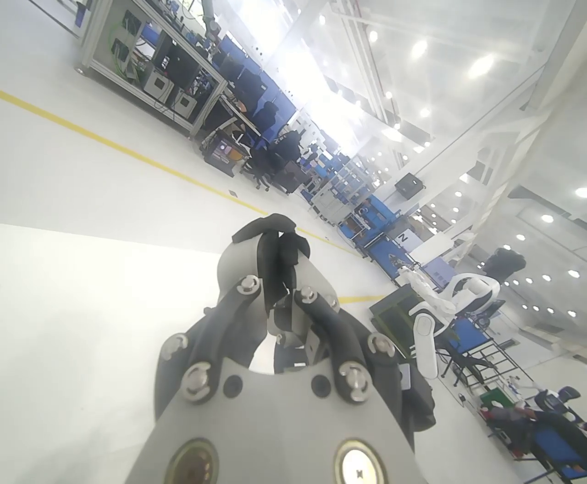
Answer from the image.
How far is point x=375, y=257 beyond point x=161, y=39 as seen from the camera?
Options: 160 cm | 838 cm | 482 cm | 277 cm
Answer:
482 cm
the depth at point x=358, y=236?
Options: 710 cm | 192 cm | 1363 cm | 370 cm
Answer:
710 cm
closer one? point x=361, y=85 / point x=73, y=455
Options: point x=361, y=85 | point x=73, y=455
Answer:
point x=73, y=455
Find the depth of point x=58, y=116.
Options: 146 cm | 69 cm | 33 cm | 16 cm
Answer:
146 cm
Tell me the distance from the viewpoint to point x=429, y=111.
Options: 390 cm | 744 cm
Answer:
744 cm
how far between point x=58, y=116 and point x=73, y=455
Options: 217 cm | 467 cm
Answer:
217 cm
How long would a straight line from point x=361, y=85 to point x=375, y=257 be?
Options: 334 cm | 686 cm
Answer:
686 cm
